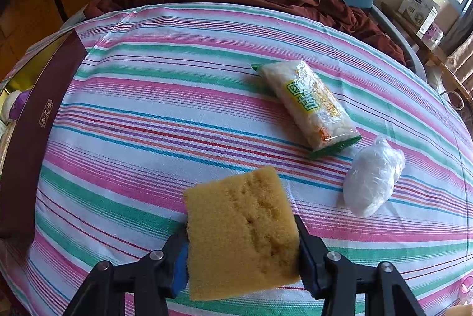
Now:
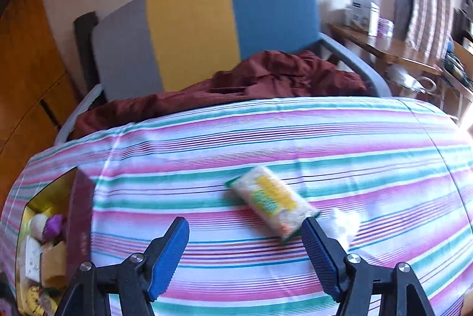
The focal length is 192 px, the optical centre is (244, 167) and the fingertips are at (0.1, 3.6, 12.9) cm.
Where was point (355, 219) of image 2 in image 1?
[401, 158]
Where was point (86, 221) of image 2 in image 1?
[59, 91]
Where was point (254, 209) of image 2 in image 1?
[283, 101]
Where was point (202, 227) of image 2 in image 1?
[205, 105]
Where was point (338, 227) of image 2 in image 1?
[388, 156]
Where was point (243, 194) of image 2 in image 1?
[273, 80]
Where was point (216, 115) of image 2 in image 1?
[252, 11]
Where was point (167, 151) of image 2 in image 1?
[185, 26]
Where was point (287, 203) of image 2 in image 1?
[328, 108]
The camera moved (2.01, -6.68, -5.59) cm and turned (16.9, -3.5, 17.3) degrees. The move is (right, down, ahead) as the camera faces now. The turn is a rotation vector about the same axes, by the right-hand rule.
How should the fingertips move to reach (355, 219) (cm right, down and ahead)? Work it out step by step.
Match in image 1: (401, 158)
Lens distortion: too large to triangulate
Depth ≈ 17.0 cm
Right of the camera ≈ 11.5 cm
Down from the camera ≈ 5.4 cm
Offset = (right, down, depth) - fingertips = (11.5, 5.4, 17.0) - (0.1, 3.6, 12.9) = (11.4, 1.8, 4.1) cm
Between the fingers? no
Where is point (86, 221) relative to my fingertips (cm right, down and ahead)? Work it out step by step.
Match in image 1: (59, 91)
Lens distortion: too large to triangulate
Depth ≈ 20.7 cm
Right of the camera ≈ -23.9 cm
Down from the camera ≈ 8.2 cm
Offset = (right, down, depth) - fingertips = (-23.9, 8.2, 20.7) - (0.1, 3.6, 12.9) = (-24.0, 4.6, 7.8) cm
Between the fingers? no
